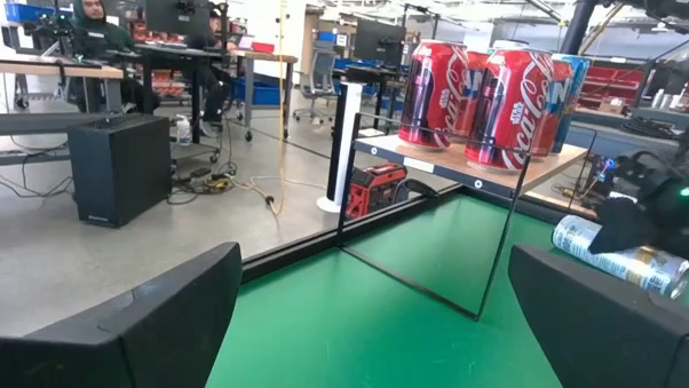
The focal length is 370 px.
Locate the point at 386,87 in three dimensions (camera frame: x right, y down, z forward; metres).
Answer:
(0.414, -1.059, 3.692)

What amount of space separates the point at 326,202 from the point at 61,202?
161.8 centimetres

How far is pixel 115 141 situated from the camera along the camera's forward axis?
1822 millimetres

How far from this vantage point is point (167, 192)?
239.0 cm

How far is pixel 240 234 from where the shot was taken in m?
2.097

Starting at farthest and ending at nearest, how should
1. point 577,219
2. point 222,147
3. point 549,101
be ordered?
point 222,147
point 577,219
point 549,101

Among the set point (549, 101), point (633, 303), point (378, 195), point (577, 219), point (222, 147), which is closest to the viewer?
point (633, 303)

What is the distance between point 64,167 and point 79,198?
932 millimetres

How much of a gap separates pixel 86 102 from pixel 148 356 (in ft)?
9.299

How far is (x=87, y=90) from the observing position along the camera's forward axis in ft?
7.464

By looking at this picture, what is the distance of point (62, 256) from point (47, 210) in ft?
1.795

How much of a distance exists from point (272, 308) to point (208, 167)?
112.93 inches

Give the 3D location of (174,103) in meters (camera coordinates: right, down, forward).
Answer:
(-1.604, -0.853, 3.475)

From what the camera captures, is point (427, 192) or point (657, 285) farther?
point (427, 192)

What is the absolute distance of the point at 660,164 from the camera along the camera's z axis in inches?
17.28

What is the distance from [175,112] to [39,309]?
2416 millimetres

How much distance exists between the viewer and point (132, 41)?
7.827ft

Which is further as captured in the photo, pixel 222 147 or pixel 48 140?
pixel 222 147

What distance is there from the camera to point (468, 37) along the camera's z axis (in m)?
4.064

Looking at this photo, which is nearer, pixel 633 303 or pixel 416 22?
pixel 633 303

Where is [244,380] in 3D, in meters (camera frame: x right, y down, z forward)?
(-0.075, 0.139, 0.274)

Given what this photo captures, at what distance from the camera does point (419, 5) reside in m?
3.942

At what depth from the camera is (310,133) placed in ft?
14.224
